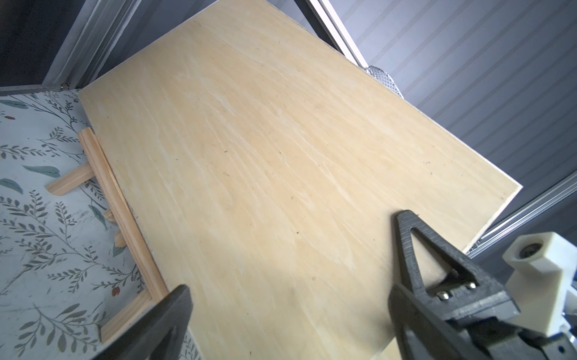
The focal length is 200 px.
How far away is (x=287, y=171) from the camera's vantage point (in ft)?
0.66

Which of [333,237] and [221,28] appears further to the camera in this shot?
[221,28]

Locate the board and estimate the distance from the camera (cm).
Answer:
(265,155), 21.1 cm

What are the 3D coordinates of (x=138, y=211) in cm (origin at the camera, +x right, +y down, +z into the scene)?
(-15.9, 3.2, 21.5)

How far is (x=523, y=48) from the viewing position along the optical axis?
497mm

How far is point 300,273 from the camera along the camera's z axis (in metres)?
0.17

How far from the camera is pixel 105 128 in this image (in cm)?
25.9

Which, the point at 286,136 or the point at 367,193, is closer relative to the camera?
the point at 367,193

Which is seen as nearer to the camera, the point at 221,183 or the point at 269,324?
the point at 269,324

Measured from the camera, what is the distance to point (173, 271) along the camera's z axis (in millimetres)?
190

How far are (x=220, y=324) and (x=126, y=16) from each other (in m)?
0.55

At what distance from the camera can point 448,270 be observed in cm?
15.0

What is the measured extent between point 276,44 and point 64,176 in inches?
12.23

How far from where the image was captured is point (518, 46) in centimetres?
49.3

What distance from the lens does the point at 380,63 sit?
48.4cm

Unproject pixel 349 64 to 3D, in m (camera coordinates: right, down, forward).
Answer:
(0.071, -0.127, 0.237)

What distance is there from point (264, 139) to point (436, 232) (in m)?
0.17

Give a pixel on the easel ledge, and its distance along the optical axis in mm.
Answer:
(121,203), 219 mm

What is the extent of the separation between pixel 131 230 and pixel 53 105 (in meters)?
0.31
